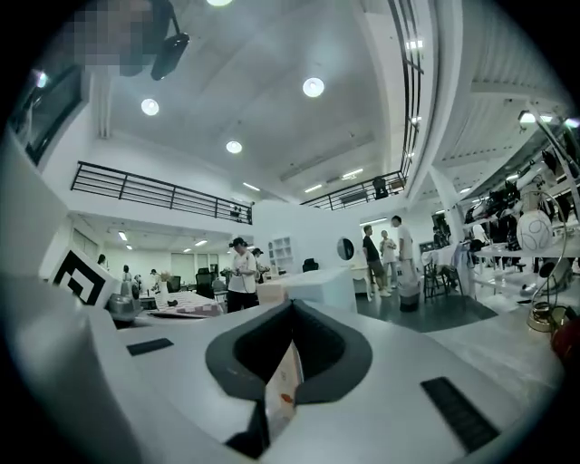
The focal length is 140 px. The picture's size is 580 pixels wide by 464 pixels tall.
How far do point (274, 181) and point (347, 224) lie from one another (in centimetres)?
562.9

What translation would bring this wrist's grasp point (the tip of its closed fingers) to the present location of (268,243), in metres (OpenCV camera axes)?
(-0.808, 0.298, 4.542)

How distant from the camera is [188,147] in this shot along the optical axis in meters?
4.077

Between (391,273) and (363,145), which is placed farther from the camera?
(363,145)

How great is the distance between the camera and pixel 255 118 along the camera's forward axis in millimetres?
3852

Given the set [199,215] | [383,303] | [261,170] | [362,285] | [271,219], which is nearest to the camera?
[383,303]

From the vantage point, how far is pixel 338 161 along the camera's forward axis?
6.541 meters

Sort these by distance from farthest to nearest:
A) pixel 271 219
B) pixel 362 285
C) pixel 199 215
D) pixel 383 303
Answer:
1. pixel 271 219
2. pixel 199 215
3. pixel 362 285
4. pixel 383 303

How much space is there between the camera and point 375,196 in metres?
4.673

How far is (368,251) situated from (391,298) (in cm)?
116.3

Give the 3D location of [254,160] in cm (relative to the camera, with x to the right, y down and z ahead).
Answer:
(-181.1, -344.1, 591.5)

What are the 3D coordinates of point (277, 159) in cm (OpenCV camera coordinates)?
(-69.4, -353.6, 601.0)

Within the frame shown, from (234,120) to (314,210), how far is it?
4231mm

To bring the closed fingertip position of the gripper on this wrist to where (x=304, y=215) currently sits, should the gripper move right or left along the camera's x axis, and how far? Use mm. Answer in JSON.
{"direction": "right", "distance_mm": 394}

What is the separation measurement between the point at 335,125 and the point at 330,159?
2.035 meters

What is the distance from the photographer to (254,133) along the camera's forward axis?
14.741 ft

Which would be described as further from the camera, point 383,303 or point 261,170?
point 261,170

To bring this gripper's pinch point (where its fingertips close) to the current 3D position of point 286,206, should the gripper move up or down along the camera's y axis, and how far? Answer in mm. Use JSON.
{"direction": "up", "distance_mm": 964}

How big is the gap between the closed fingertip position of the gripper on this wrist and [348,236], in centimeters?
359.6

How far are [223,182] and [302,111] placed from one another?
159.60 inches

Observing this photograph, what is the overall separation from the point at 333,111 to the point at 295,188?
5265mm

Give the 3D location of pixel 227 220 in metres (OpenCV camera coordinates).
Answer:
(-2.336, -0.449, 4.595)

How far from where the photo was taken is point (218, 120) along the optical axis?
11.748ft

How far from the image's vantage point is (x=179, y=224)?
10.766ft

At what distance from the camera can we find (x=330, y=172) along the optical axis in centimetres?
739.2

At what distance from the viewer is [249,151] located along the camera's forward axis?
5340mm
